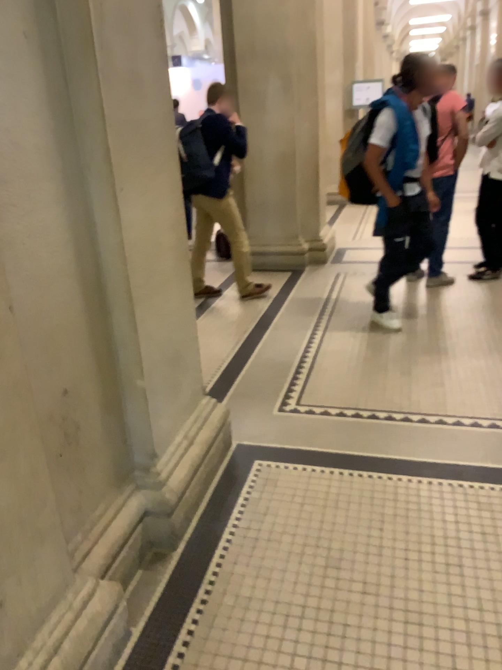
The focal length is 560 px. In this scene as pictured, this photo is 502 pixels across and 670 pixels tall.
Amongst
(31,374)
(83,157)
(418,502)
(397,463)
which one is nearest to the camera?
(31,374)

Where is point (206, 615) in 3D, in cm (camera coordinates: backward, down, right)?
(-177, 89, -14)

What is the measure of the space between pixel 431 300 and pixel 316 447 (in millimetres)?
2256

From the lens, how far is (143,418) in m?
2.01

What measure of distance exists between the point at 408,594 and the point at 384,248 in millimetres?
2522

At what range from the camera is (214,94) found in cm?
445

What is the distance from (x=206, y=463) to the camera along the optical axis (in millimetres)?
2365

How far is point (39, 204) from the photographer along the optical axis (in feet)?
4.89

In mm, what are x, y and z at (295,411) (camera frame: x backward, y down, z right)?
(-2949, 408, 228)

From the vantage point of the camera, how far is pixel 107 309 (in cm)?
184

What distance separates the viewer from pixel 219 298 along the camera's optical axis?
480 cm

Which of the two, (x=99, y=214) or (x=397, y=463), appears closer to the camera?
(x=99, y=214)

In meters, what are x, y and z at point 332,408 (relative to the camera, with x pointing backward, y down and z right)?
(-2.95, 0.39, 0.42)

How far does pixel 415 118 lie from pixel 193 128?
64.3 inches

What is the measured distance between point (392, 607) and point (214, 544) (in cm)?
66

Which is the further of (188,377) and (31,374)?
(188,377)

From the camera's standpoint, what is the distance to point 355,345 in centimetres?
370

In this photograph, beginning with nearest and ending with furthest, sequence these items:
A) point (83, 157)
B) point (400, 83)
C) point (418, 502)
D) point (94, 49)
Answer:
1. point (94, 49)
2. point (83, 157)
3. point (418, 502)
4. point (400, 83)

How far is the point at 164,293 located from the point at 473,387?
1.86 meters

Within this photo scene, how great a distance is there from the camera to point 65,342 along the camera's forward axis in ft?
5.36

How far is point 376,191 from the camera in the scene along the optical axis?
11.9 feet

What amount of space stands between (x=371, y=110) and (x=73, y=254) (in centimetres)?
255

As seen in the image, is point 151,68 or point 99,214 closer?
point 99,214
